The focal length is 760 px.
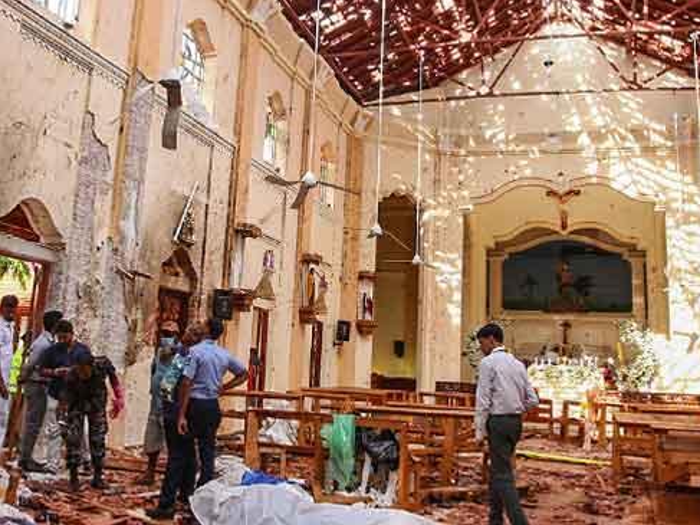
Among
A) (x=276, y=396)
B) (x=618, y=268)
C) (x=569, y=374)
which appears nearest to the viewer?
(x=276, y=396)

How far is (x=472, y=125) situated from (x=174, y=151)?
1068 cm

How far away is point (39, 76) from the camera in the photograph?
8624 mm

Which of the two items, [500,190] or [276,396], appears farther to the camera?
[500,190]

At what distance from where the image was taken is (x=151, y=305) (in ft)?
35.7

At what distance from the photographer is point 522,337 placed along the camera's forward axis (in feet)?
75.2

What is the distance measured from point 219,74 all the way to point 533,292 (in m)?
13.5

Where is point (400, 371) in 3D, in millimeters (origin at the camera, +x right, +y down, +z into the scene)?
(1606, 3589, 25135)

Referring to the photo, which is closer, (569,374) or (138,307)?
(138,307)

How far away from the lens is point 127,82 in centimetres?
1029

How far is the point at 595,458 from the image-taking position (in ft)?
40.4

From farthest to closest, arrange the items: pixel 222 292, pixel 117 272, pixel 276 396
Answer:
pixel 222 292
pixel 117 272
pixel 276 396

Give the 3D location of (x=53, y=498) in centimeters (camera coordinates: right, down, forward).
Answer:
(-259, 205, 649)

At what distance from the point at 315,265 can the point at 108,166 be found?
24.2 ft

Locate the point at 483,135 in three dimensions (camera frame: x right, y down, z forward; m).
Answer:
(3.47, -3.33, 20.04)

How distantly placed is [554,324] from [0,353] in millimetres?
17902

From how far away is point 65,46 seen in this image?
29.6ft

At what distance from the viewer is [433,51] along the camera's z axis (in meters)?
18.9

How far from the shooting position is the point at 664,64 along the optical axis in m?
19.4

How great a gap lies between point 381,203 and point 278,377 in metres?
9.22

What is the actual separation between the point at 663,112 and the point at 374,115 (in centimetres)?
718

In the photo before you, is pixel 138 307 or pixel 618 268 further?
pixel 618 268

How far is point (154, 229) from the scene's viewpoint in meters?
11.1
